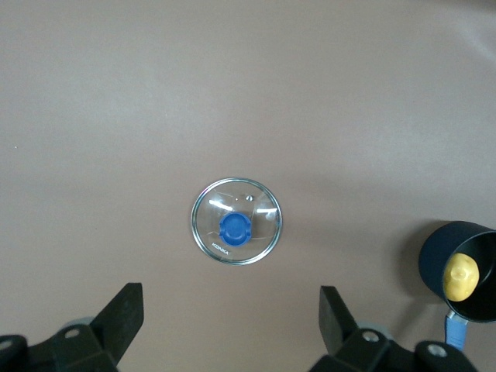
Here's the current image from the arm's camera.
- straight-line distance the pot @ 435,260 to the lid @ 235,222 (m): 0.37
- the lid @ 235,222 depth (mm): 516
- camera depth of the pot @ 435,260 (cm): 54
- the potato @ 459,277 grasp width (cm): 6
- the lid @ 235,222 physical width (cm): 17
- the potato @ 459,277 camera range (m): 0.53
